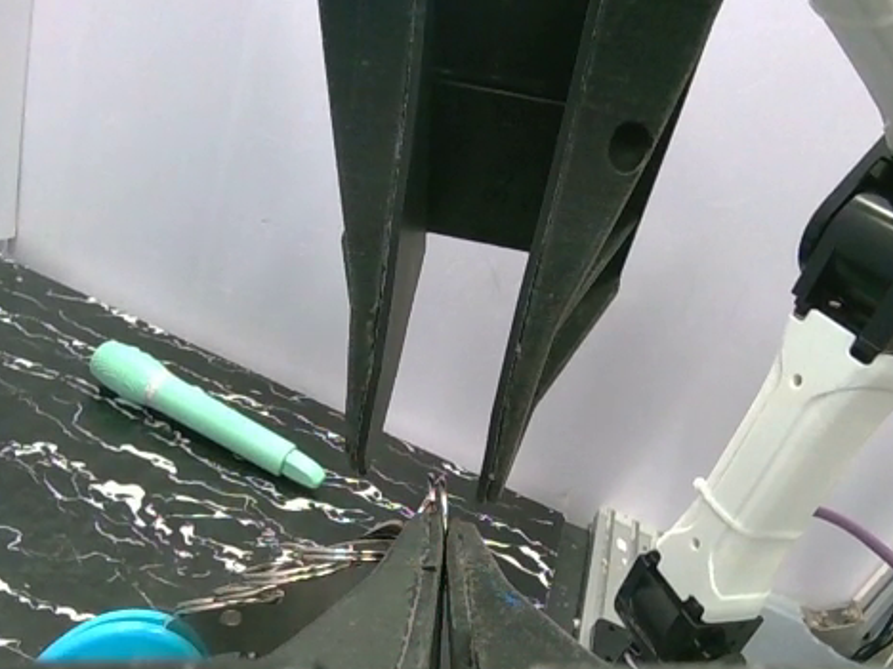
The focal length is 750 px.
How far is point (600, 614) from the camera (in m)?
0.679
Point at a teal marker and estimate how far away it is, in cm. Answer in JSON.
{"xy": [121, 366], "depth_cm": 66.6}
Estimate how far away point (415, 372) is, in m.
0.795
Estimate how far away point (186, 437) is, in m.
0.672
